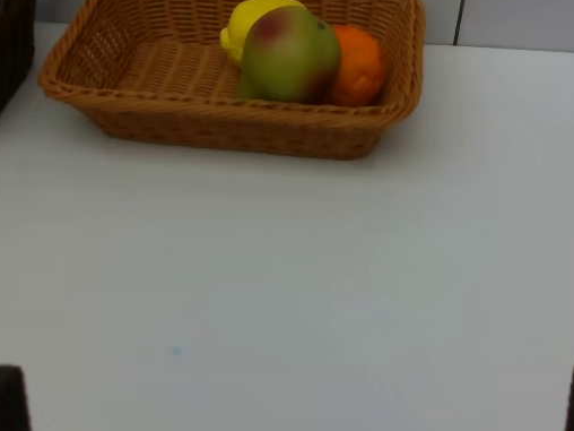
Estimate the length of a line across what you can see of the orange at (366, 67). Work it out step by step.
Actual span: about 4.1 cm
Opposite edges: (340, 65), (387, 69)
Apparent span = sqrt((387 - 340)^2 + (69 - 65)^2) = 47 px
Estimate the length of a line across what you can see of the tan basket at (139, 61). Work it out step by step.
Actual span: about 30.1 cm
Opposite edges: (50, 54), (421, 75)
Apparent span = sqrt((421 - 50)^2 + (75 - 54)^2) = 372 px
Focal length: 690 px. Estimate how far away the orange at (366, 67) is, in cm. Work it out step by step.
Distance from the camera = focal length * actual span / apparent span = 690 * 4.1 / 47 = 60.2 cm
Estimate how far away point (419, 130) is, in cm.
59.8
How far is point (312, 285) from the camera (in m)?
0.485
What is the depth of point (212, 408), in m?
0.420
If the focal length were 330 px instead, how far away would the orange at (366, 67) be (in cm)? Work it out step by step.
Distance from the camera = focal length * actual span / apparent span = 330 * 4.1 / 47 = 28.8 cm
